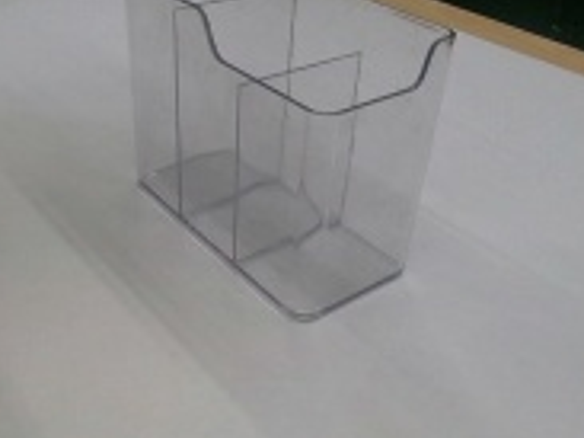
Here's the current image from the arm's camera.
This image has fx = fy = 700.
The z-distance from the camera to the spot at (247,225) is 26.7 cm.
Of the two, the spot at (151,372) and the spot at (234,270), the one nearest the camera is the spot at (151,372).
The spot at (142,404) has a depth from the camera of 22.4 cm.
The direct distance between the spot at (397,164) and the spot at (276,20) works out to 8.6 cm.
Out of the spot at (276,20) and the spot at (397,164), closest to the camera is the spot at (397,164).
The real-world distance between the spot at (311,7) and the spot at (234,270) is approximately 11.2 cm.
